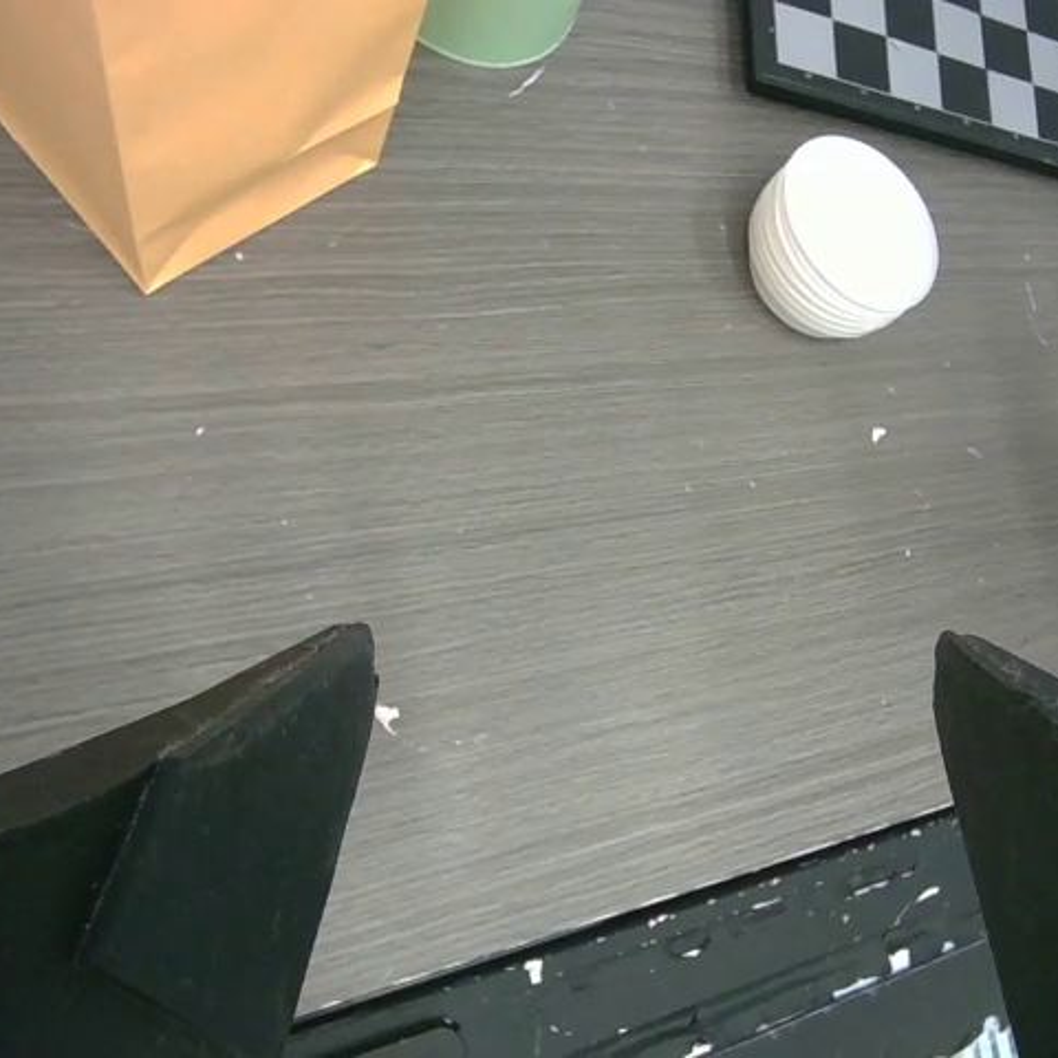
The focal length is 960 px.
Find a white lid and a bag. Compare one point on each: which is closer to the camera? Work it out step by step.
White lid: at (851, 203), depth ≈ 45.2 cm
Bag: at (197, 111), depth ≈ 27.2 cm
Compare the depths: 27.2 < 45.2
Answer: bag
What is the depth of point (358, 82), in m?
0.322
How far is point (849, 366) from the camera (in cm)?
49.4
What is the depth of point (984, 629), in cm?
50.3
